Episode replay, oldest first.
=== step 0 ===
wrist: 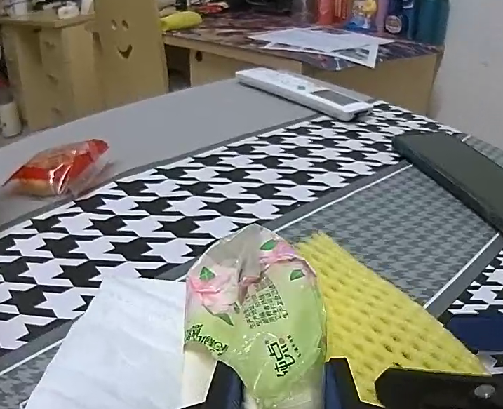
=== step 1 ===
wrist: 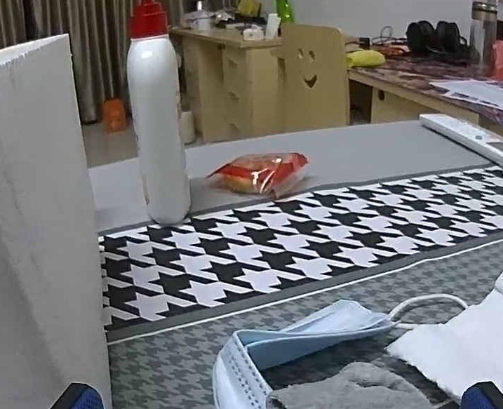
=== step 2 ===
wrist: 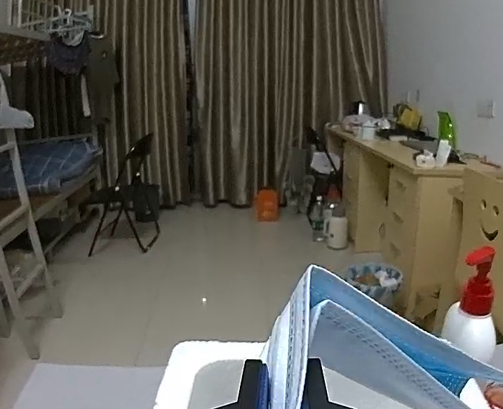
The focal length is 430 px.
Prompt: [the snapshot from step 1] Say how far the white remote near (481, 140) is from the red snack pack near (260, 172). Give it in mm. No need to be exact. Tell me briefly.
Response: approx 291 mm

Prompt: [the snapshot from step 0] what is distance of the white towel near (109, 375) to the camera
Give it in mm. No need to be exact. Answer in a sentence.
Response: I'd say 135 mm.

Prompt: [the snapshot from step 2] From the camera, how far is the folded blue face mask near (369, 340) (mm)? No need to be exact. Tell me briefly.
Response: 122 mm from the camera.

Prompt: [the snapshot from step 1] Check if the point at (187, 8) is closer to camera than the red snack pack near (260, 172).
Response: no

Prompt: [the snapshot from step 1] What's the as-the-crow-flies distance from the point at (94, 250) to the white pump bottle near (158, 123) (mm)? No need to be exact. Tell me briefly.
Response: Just about 107 mm.

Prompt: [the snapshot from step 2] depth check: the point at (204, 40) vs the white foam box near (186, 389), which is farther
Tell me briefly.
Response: Probably the point at (204, 40).

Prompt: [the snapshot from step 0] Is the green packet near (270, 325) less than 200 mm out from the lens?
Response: yes

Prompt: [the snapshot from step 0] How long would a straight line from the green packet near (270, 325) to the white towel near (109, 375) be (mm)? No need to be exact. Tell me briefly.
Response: Around 62 mm, point to point.

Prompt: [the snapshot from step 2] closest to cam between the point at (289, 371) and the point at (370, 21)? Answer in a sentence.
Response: It looks like the point at (289, 371) is nearer.

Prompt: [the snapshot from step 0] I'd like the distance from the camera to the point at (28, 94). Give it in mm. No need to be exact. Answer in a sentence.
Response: I'd say 2235 mm.

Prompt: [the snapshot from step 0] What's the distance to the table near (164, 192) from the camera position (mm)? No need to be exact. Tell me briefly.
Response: Somewhere near 317 mm.

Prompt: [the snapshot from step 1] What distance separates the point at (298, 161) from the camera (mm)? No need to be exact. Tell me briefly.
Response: Depth: 395 mm.

